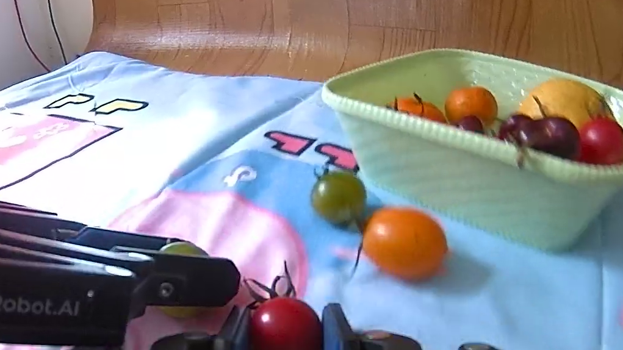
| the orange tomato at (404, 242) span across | 3.6cm |
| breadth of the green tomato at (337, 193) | 2.6cm |
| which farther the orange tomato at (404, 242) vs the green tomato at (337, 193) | The green tomato |
